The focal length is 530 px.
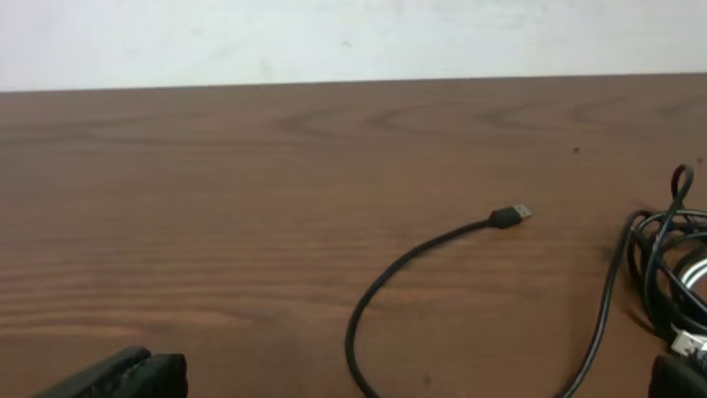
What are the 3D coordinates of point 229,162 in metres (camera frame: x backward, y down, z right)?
(-0.479, -0.031, -0.105)

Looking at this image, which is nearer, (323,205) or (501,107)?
(323,205)

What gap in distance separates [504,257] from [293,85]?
351mm

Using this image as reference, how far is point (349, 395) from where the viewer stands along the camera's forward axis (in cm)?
27.6

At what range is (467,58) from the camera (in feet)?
1.968

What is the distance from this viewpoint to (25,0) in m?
0.541

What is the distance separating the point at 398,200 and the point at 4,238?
282mm

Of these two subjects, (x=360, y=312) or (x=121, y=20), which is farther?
(x=121, y=20)

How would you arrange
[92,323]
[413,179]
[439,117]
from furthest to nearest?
[439,117], [413,179], [92,323]

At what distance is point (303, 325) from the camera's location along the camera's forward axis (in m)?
0.318

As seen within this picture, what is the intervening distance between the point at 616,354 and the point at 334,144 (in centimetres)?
30.2

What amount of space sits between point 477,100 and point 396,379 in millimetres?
360

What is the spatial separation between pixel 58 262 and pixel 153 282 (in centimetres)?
7.4

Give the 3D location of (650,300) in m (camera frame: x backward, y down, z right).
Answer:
(-0.298, 0.061, 0.178)

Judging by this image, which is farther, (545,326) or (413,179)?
(413,179)

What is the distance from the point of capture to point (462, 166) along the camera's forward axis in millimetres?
453

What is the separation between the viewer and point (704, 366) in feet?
0.266

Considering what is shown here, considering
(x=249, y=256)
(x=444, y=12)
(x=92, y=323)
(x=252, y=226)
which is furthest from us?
(x=444, y=12)

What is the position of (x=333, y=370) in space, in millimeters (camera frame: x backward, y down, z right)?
(-290, 92, -10)

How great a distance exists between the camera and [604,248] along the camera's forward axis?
1.161ft

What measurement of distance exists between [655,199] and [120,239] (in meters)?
0.404

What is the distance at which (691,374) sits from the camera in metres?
0.083

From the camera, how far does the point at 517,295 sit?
0.324m
